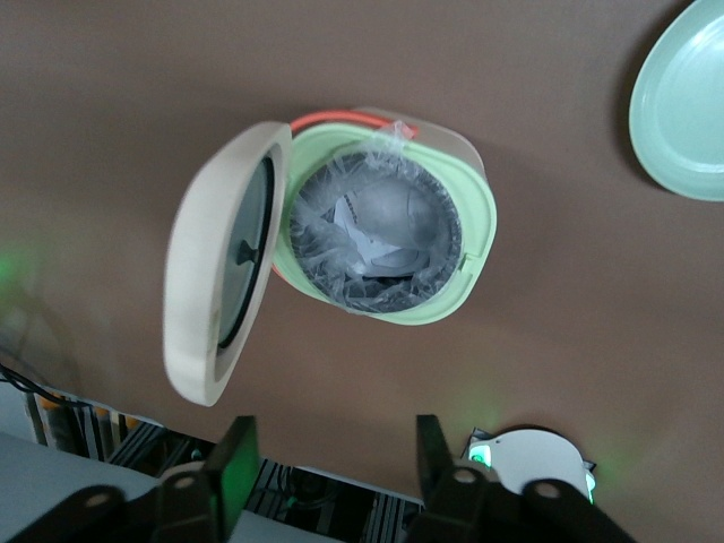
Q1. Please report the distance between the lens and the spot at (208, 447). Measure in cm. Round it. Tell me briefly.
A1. 83 centimetres from the camera.

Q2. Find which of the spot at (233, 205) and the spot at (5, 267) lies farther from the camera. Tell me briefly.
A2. the spot at (5, 267)

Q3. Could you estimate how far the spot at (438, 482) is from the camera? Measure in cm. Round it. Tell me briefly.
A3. Close to 10 centimetres.

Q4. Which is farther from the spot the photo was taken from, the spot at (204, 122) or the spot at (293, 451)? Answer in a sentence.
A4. I'd go with the spot at (293, 451).

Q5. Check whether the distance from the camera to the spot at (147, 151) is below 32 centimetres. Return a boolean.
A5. False

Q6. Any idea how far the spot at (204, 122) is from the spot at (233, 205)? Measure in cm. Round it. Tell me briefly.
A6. 35 centimetres or so.

